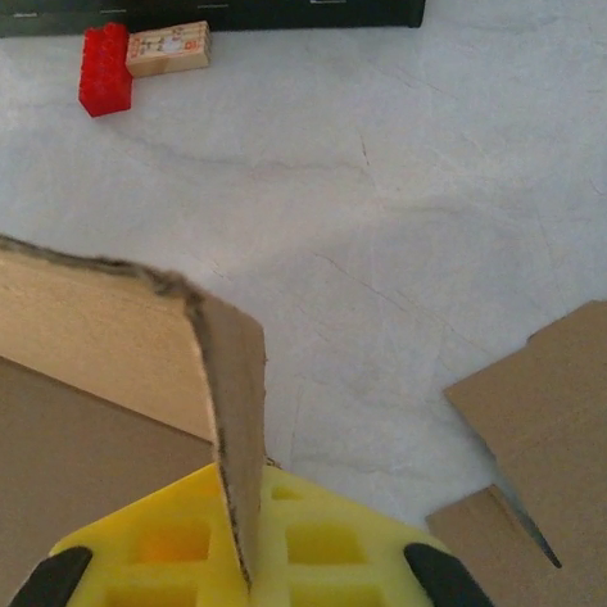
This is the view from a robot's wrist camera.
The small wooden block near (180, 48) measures 31 mm across.
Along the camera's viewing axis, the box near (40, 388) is 271 mm out.
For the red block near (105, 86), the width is 31 mm.
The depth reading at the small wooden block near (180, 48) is 349 mm.
